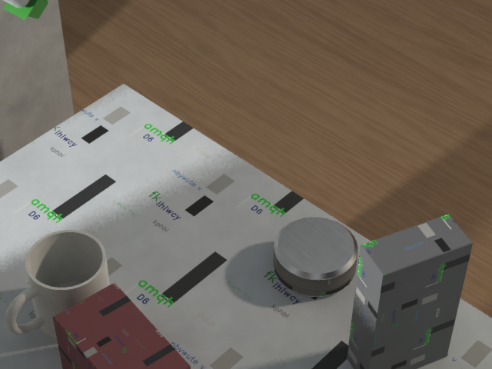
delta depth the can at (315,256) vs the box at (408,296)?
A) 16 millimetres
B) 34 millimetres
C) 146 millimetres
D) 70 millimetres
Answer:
C)
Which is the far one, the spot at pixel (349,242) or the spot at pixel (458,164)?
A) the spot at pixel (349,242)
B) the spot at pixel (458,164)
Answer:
B)
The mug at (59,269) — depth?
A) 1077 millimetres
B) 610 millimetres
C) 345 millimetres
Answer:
A)
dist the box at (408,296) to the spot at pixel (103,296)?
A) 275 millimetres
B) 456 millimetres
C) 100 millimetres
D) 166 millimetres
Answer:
A)
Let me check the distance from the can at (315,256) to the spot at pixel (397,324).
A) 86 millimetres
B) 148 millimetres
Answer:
B)
